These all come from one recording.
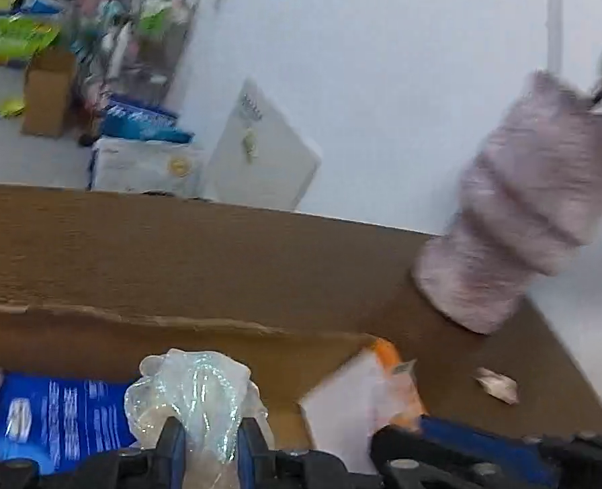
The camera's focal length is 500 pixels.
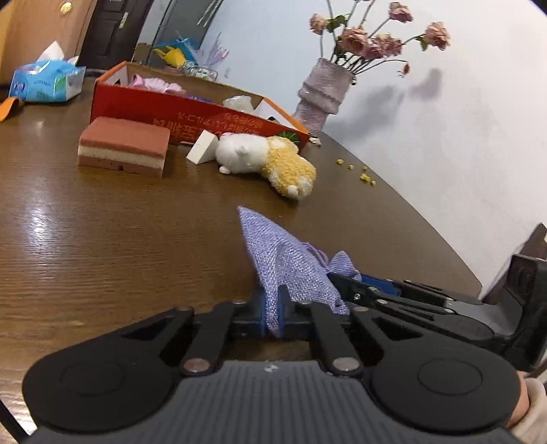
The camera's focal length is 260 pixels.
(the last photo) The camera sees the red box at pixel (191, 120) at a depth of 30 cm.
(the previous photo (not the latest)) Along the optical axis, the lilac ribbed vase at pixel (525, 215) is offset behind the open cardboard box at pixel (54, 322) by 20 cm.
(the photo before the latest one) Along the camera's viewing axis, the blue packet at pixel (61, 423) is 18 cm out.
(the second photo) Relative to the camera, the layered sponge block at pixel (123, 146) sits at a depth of 21 cm.
